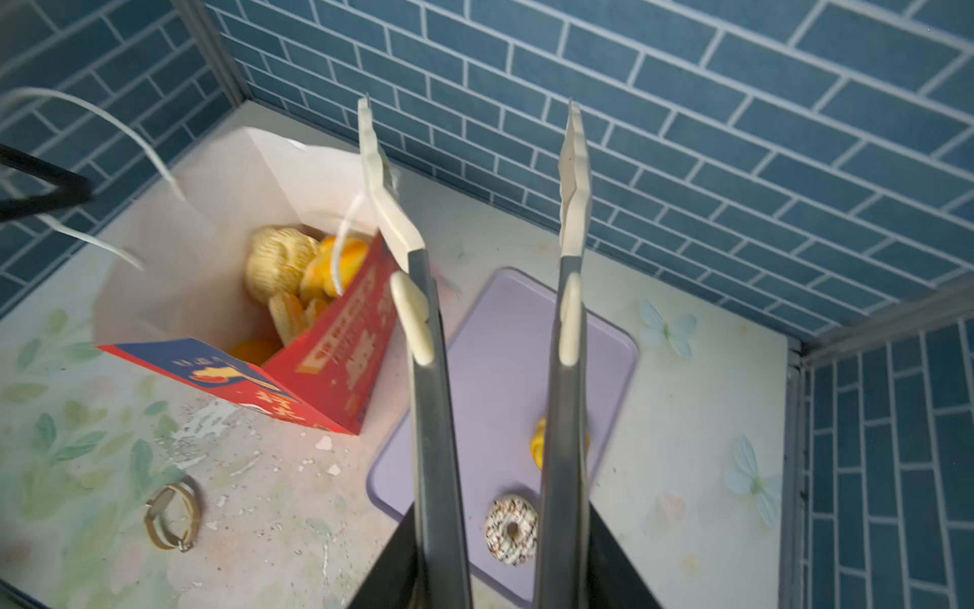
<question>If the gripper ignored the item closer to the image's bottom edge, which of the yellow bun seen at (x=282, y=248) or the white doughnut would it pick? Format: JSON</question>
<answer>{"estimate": "the yellow bun"}</answer>
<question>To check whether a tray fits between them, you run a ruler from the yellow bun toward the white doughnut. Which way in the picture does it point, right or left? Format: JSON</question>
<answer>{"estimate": "right"}</answer>
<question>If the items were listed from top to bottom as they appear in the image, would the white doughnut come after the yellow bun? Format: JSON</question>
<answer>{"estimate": "yes"}</answer>
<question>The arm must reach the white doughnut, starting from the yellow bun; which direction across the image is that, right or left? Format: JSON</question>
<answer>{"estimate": "right"}</answer>
